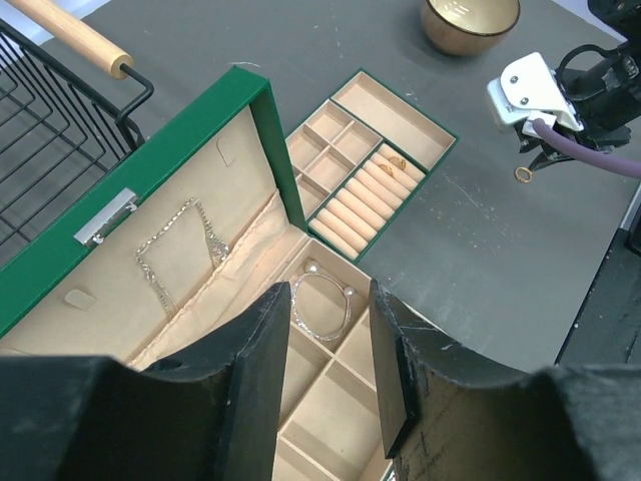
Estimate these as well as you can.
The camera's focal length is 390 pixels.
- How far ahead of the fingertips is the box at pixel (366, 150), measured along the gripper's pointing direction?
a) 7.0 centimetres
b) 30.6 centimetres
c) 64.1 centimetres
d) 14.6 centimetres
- b
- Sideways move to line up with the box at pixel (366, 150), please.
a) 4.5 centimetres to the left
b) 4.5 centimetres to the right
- b
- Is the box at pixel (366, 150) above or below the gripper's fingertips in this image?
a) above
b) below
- a
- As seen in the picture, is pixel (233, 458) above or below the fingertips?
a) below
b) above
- a
